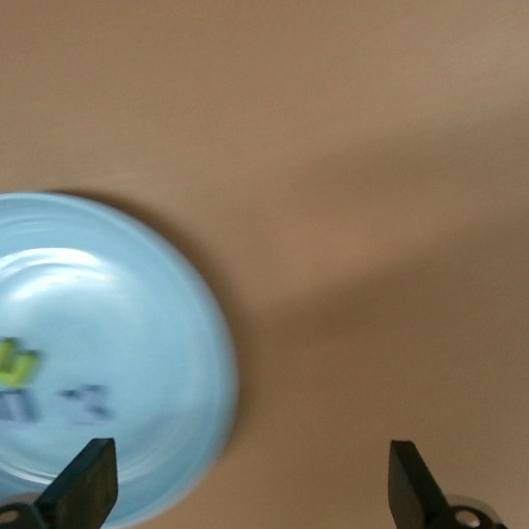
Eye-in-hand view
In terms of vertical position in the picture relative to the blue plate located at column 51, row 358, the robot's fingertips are further down.
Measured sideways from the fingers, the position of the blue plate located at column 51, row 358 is 125 mm to the left.
